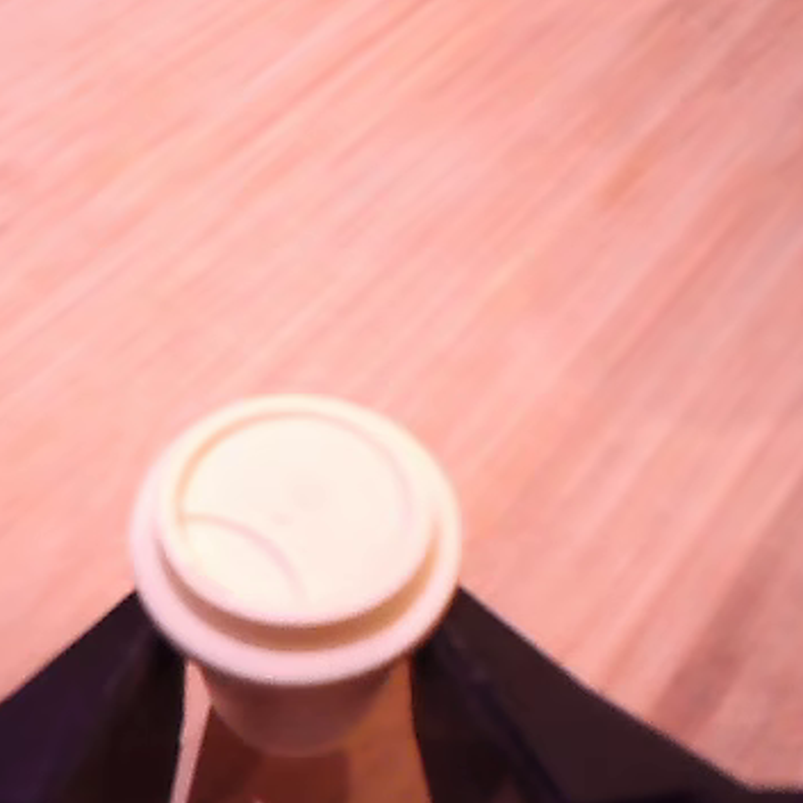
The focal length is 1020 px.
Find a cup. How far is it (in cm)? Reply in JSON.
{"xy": [296, 526], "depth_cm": 9.3}
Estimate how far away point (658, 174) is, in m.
0.215
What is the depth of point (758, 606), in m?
0.158
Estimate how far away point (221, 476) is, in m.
0.097
